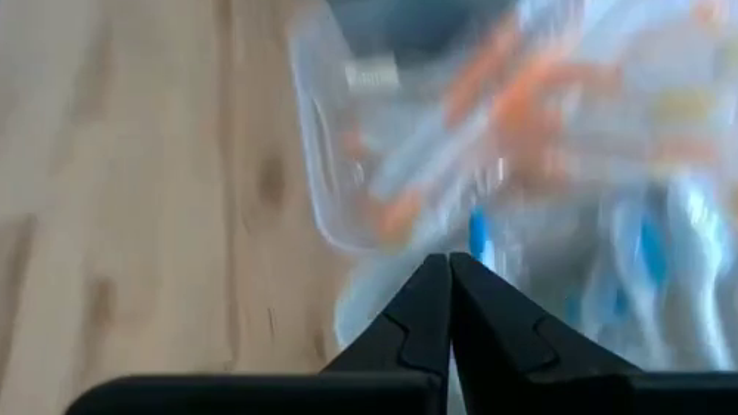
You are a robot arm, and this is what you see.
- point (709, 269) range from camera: 6 inches
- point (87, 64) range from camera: 15 inches
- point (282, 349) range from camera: 10 inches
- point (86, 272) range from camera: 12 inches
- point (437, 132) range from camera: 9 inches
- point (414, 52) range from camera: 11 inches
